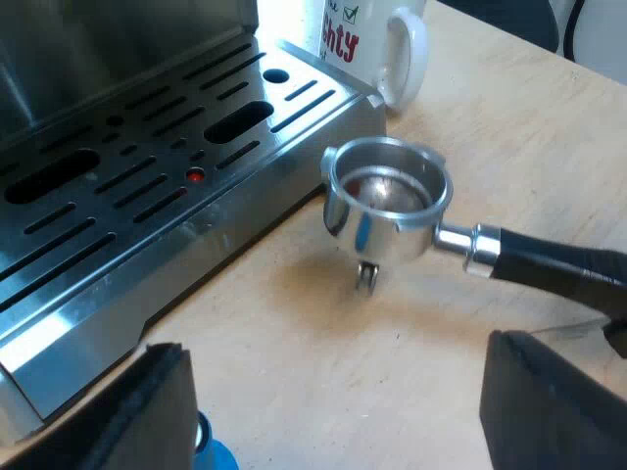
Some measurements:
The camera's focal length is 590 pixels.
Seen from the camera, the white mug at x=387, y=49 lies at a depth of 471 millimetres.
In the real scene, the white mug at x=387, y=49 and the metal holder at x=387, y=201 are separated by 189 millimetres, point to point.
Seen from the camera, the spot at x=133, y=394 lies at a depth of 94 millimetres.
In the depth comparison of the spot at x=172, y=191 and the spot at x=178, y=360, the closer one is the spot at x=178, y=360.
